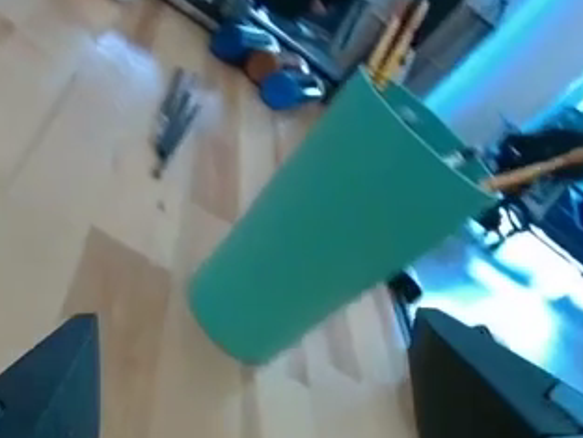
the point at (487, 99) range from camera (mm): 4295
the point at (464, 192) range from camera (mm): 219
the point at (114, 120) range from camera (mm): 362
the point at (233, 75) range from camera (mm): 583
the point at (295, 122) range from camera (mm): 611
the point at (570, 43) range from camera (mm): 4114
